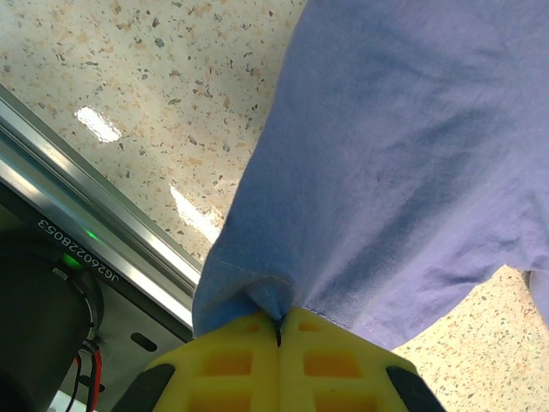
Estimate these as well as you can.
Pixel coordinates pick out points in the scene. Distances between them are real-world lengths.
dist the spot at pixel (x=456, y=125) to the spot at pixel (x=139, y=153): 150 millimetres
measured depth of the spot at pixel (x=507, y=180): 176 millimetres
spatial distance the spot at pixel (x=426, y=93) to the spot at pixel (x=322, y=23): 59 millimetres
viewer distance to the spot at pixel (x=456, y=125): 163 millimetres
the spot at pixel (x=139, y=153) camera distance: 150 millimetres
additional distance the spot at pixel (x=469, y=224) beyond the spot at pixel (x=322, y=23): 45 millimetres
depth of the spot at pixel (x=315, y=368): 69 millimetres
the spot at pixel (x=426, y=93) distance from viewpoint: 157 millimetres
